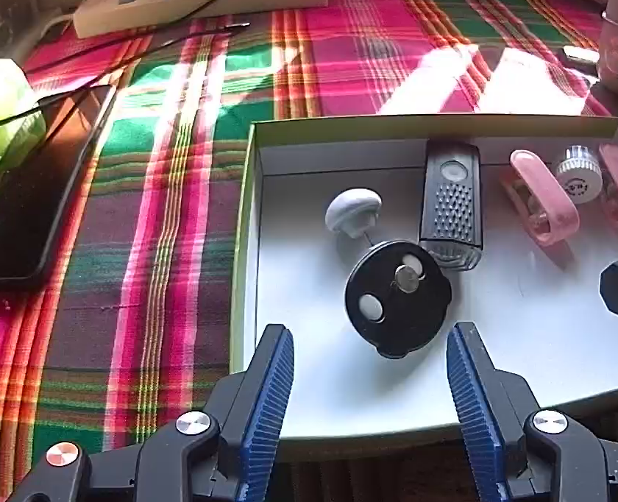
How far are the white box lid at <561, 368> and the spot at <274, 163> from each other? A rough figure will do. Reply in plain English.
Looks like 16 cm.
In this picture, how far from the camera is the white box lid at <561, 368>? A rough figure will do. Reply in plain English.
The white box lid at <561, 368> sits about 16 cm away.
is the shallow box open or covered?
open at the top
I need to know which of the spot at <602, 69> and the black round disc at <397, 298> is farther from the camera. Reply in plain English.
The spot at <602, 69>, by depth.
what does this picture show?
a gripper with blue ridged pads reaching toward a shallow box of small items on a colorful plaid cloth.
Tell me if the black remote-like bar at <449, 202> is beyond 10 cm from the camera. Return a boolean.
true
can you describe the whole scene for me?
a shallow box with a white inside sits on a bright plaid cloth, holding a round black piece, a dark textured bar, a white knob-like thing and some pink items. a dark phone-like slab and a black cable lie to the left, and sunlight falls across the cloth at the back. two gripper fingers with blue ridged pads come in from the bottom.
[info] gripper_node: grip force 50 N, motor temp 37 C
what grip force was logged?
the logged grip force was 50 N.
